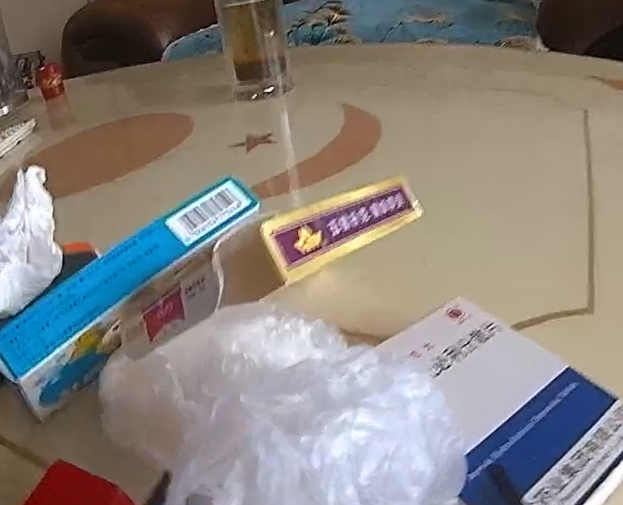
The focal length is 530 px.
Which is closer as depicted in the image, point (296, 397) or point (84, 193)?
point (296, 397)

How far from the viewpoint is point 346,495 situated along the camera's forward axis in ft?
0.256

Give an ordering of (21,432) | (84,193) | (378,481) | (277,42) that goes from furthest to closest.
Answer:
(277,42) → (84,193) → (21,432) → (378,481)

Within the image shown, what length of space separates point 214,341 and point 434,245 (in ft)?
0.494

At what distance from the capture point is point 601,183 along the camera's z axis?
11.38 inches

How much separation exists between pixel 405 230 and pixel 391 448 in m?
0.189

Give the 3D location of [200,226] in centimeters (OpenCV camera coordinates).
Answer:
(-4.0, -1.0, 18.7)

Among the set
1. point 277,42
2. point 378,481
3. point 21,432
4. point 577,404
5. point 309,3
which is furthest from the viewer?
point 309,3

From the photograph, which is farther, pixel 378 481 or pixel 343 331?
pixel 343 331

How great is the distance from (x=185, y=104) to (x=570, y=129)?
38.1 cm

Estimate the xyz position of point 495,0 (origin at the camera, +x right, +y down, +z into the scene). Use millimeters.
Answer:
(429, -630, 1132)

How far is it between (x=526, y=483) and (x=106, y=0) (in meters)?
1.676

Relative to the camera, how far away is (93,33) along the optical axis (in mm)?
1398

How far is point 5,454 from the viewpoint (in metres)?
0.176

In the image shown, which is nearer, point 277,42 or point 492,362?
point 492,362

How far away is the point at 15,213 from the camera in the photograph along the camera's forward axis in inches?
7.80

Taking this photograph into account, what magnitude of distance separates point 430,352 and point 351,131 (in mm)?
269

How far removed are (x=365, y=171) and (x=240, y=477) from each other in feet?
0.889

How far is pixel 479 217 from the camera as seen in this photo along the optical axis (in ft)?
0.884

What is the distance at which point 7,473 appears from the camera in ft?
0.548

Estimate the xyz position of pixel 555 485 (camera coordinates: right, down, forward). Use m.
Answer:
(0.062, 0.057, 0.114)

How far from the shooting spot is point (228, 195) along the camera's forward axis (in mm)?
199

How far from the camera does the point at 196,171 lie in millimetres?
375
